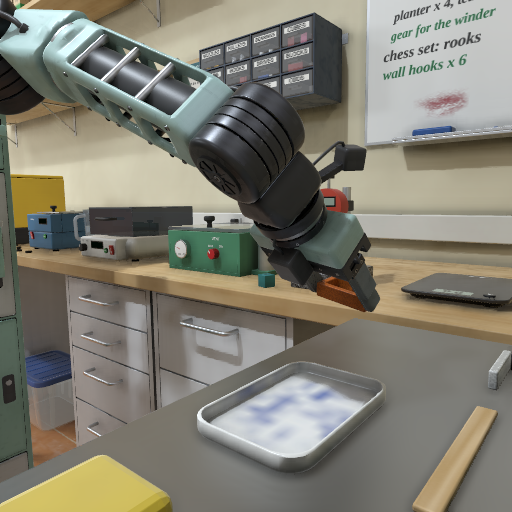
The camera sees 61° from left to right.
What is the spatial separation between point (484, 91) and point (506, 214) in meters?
0.31

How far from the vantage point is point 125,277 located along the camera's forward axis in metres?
1.09

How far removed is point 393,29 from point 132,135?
4.102 ft

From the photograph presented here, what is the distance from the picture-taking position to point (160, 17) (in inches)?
71.26

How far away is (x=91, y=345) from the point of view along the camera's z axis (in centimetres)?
128.7

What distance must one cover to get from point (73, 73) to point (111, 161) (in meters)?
1.84

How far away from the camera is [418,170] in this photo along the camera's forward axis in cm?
121.6

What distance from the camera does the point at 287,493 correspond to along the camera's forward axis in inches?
10.16

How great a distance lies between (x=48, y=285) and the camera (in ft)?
7.63

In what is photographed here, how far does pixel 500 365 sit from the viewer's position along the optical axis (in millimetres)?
405

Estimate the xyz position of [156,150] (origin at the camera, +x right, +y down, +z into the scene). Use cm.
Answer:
(-43.8, -46.4, 191.7)

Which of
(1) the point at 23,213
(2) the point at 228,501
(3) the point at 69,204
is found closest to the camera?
(2) the point at 228,501

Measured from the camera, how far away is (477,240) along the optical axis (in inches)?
43.76

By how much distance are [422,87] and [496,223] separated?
413 millimetres

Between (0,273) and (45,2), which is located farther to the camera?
(45,2)

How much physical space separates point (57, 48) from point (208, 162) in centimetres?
20.8

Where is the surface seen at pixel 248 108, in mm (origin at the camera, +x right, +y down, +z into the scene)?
(-6, -113, 333)

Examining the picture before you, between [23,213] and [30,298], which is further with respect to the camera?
[30,298]

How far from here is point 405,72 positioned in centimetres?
119.8

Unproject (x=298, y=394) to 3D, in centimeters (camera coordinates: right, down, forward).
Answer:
(3.7, 12.2, 38.3)

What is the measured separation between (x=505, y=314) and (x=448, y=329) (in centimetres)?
11.5

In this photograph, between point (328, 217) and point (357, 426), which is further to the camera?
point (328, 217)

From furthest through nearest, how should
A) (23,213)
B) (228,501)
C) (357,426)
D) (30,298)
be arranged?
1. (30,298)
2. (23,213)
3. (357,426)
4. (228,501)
